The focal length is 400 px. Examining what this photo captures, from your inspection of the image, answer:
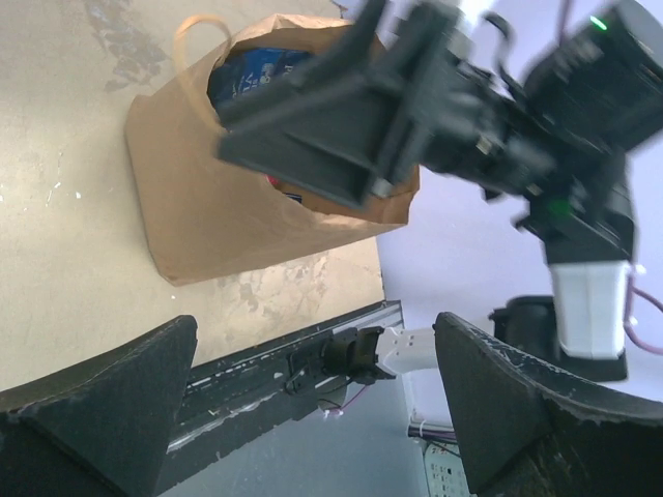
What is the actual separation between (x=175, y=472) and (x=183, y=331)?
45.9 cm

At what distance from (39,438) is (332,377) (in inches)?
27.60

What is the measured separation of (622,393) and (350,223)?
294 millimetres

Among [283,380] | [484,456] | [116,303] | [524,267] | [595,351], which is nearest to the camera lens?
[484,456]

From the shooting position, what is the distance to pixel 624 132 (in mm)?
218

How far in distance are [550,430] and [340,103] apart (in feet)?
0.523

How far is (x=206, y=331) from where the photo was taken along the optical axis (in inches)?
22.05

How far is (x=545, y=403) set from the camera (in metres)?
0.072

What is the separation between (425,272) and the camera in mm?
932

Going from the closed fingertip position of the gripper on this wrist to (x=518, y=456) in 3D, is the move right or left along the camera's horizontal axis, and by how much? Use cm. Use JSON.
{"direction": "right", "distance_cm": 4.6}

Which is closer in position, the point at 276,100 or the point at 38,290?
the point at 276,100

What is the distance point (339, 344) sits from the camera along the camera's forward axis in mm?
718

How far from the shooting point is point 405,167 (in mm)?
201

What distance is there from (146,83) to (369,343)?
1.638 ft

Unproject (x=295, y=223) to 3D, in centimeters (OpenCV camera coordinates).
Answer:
(-3.5, -2.5, 34.5)

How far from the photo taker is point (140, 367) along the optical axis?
102 mm

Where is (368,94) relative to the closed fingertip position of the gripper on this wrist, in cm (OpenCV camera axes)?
(2.3, -9.8, 4.0)

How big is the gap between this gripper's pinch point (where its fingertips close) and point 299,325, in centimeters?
57.4

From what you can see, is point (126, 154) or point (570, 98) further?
point (126, 154)

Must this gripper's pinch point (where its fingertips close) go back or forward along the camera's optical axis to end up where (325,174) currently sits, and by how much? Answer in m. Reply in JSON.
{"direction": "forward", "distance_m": 0.060}

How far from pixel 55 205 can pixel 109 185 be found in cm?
6.5

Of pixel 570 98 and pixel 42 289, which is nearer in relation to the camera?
pixel 570 98

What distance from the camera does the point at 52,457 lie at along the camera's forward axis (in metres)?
0.071

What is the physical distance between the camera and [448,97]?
20.8cm

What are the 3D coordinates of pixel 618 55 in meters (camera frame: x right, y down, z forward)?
(0.134, -0.094, 0.189)

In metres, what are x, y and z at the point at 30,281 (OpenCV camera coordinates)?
(-0.312, 0.030, 0.405)

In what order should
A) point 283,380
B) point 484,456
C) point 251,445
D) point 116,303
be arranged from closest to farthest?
point 484,456
point 116,303
point 251,445
point 283,380
